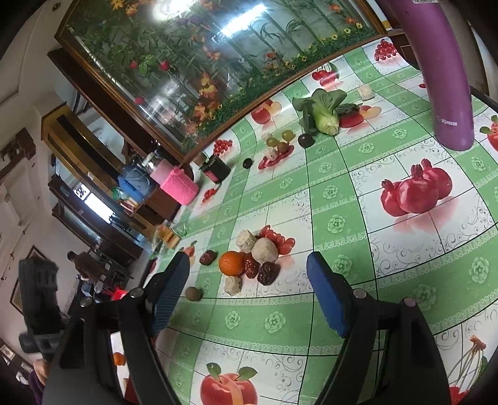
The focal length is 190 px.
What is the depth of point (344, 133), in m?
0.271
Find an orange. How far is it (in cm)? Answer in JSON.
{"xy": [230, 263], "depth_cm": 21.9}
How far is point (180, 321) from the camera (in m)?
0.241
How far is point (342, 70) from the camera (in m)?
0.337
